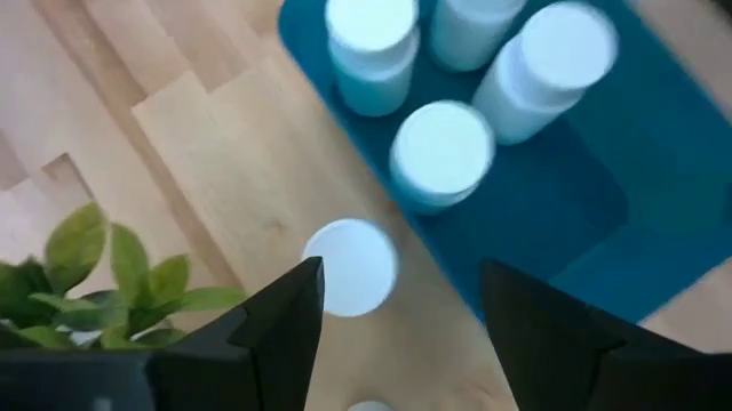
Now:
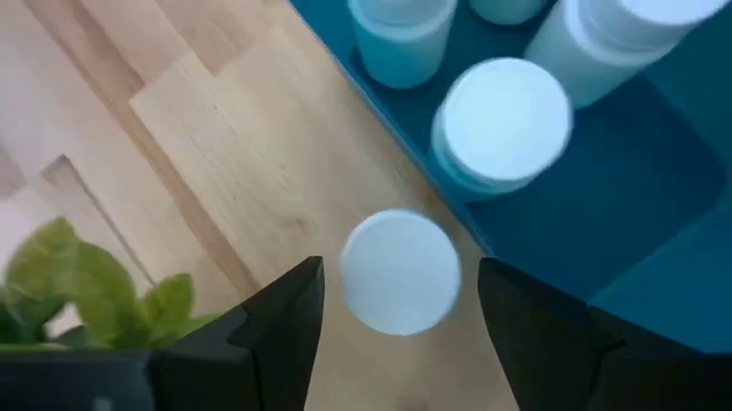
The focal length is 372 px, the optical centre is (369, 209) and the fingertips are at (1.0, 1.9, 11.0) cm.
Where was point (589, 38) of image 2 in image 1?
[514, 91]
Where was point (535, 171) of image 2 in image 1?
[466, 190]
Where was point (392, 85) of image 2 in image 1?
[364, 113]
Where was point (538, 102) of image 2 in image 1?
[466, 139]
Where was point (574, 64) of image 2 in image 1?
[505, 109]
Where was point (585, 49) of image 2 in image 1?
[511, 99]
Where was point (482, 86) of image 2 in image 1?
[426, 123]
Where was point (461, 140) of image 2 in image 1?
[412, 164]
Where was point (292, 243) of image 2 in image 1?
[269, 242]
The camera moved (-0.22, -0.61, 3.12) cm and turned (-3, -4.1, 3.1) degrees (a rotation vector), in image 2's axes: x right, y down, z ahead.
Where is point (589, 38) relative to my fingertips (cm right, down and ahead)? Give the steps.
Same point in image 1: (514, 91)
Lens distortion: small
Corrected for the turn = (514, 91) rotated by (3, 4.1, -3.1) degrees = (541, 56)
Disparity in x = 541 − 589 = -48 px
Pixels from centre = 541 − 369 = 172 px
Depth = (focal length × move right − pixels from centre × move ahead) / disparity = (372 × (-0.22) − 172 × 3.12) / (-48) = (-81.84 − 536.64) / (-48) = -618.48 / (-48) = 12.9 cm
Right of the camera ≈ 7.8 cm
Down from the camera ≈ -6.0 cm
From the fingertips = (right, down, depth) − fingertips = (7.8, -6.0, 12.9) − (1.0, 1.9, 11.0) = (6.8, -7.9, 1.9) cm
Is that point where the fingertips would close? no
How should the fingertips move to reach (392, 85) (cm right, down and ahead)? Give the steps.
Same point in image 1: (364, 113)
Lens distortion: small
Corrected for the turn = (364, 113) rotated by (3, 4.1, -3.1) degrees = (385, 91)
Disparity in x = 385 − 392 = -7 px, too small to triangulate
Depth by eye ≈ 17.3 cm
Right of the camera = (x − centre x) × depth / focal length = (392 − 369) × 17.3 / 372 = 1.1 cm
Down from the camera = (y − centre y) × depth / focal length = (85 − 209) × 17.3 / 372 = -5.8 cm
From the fingertips = (right, down, depth) − fingertips = (1.1, -5.8, 17.3) − (1.0, 1.9, 11.0) = (0.1, -7.7, 6.3) cm
Is that point where the fingertips would close? no
